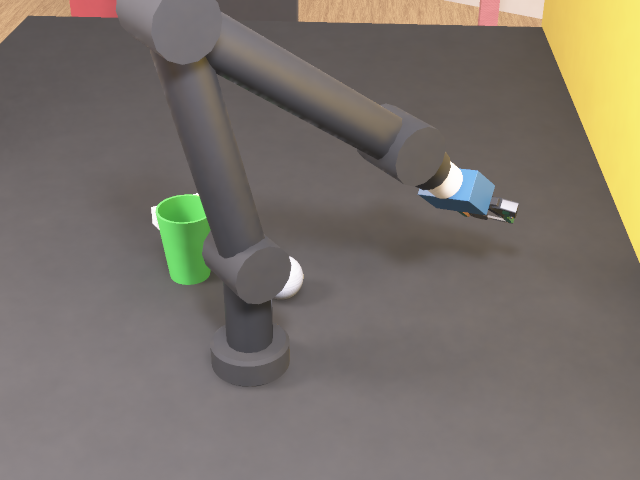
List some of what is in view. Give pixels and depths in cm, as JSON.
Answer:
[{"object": "cup", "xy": [184, 237], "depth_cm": 117.4}]

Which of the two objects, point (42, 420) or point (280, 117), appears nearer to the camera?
point (42, 420)

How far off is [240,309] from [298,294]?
19.5 centimetres

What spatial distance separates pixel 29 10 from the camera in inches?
164.93

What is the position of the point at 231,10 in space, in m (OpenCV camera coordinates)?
(-0.247, -0.641, 2.696)

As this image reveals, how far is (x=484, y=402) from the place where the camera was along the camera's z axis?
3.381 feet

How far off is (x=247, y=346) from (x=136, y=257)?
301mm

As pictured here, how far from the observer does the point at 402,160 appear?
0.996m

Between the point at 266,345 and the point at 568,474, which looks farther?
the point at 266,345

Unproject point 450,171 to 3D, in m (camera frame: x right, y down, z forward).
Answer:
(0.146, -0.077, 1.082)

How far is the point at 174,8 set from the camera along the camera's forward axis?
0.799 metres

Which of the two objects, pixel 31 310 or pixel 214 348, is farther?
pixel 31 310

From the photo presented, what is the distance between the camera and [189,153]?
905 mm

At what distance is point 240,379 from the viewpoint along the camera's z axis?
3.420 feet

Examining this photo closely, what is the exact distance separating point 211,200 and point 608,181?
2.443 ft

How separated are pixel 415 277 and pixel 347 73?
70.5 centimetres

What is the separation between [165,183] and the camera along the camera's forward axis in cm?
145.4

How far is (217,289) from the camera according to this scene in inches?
47.72
